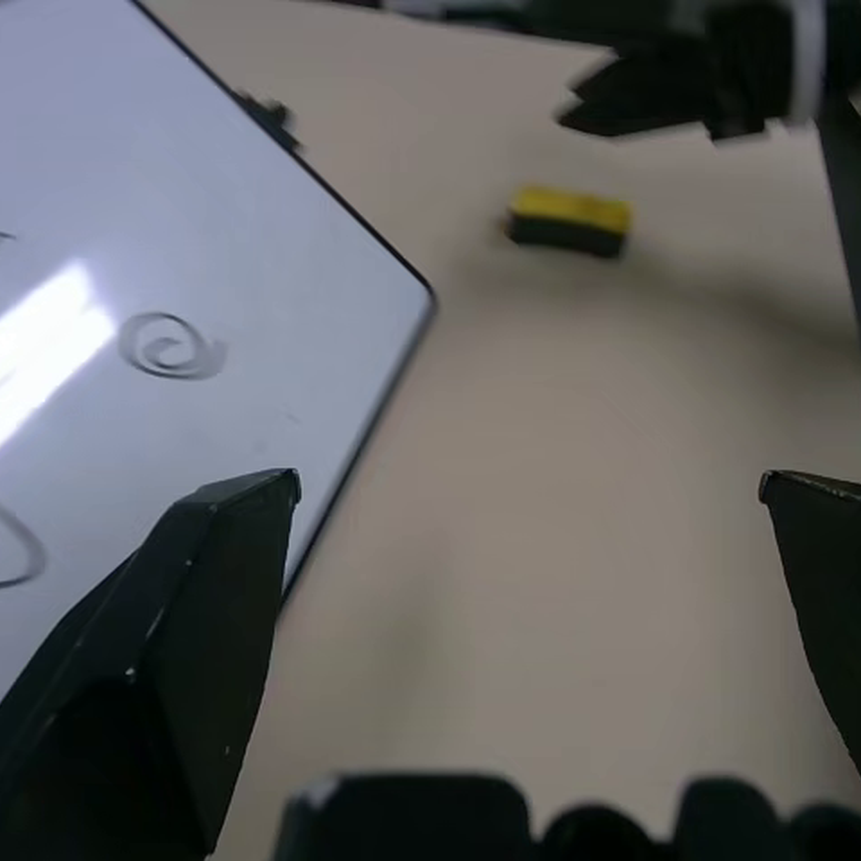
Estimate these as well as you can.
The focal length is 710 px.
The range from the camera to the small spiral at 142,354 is 21.9 cm.
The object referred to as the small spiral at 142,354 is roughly 3.1 cm long.
